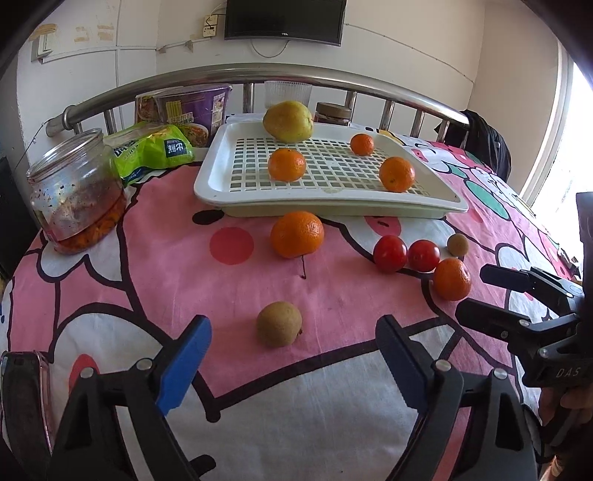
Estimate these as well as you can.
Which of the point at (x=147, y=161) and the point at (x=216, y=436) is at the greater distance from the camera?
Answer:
It's the point at (x=147, y=161).
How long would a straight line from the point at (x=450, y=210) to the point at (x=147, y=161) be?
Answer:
Somewhere around 37 centimeters.
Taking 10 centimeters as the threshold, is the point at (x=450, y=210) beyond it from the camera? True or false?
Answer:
True.
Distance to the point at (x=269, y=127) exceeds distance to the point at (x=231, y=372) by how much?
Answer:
It's 19 centimeters deeper.
